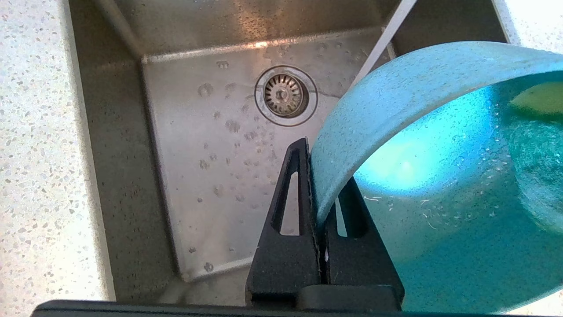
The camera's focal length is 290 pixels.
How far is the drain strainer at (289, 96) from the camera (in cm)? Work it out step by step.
Actual span ≈ 11.6 cm
Opposite edges: (254, 96), (316, 96)
Span in the image = 316 - 254 = 62 px
Distance = focal length × actual span / span in the image = 290 × 11.6 / 62 = 54.3 cm
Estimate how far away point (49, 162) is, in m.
0.249
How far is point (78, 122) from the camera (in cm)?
25.6
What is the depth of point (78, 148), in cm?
25.3
